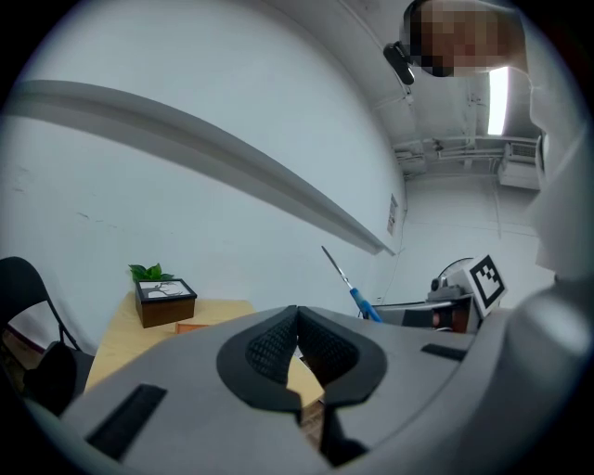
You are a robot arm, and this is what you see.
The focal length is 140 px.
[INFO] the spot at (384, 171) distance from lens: 166.2 centimeters
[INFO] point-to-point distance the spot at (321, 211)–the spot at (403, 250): 227.8 centimeters
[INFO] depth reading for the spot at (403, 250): 233.6 centimeters
